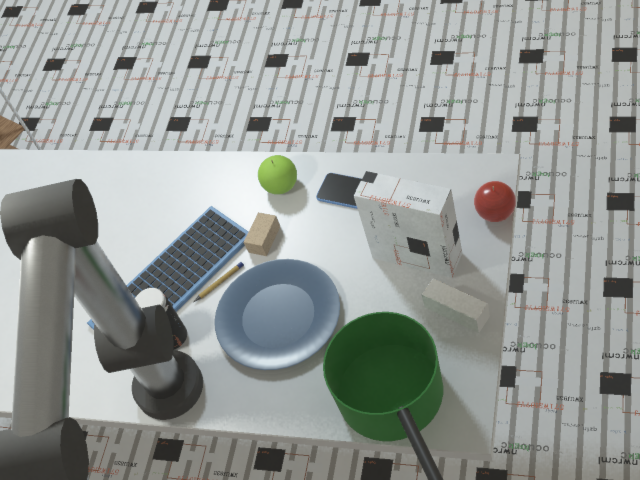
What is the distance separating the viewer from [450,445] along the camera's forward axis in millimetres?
1771

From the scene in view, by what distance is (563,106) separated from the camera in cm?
301.5

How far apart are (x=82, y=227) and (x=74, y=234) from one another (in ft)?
0.054

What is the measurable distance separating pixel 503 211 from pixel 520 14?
1489 millimetres

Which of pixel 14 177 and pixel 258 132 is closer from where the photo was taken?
pixel 14 177

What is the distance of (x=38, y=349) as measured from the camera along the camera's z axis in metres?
1.443

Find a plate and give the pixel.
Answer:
(277,314)

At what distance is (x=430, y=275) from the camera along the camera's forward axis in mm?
1979

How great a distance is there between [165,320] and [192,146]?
1.493 m

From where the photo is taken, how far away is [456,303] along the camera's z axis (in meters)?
1.874

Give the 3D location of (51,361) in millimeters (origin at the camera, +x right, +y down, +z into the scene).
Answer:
(-379, 172, 1446)

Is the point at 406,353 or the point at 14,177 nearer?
the point at 406,353

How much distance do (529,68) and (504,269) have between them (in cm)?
134.4

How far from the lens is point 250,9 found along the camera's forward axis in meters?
3.556

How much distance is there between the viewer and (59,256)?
1479 mm

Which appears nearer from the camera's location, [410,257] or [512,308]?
[410,257]

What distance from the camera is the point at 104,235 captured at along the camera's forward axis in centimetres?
221.2

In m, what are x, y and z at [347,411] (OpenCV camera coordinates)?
(0.047, 0.292, 1.746)
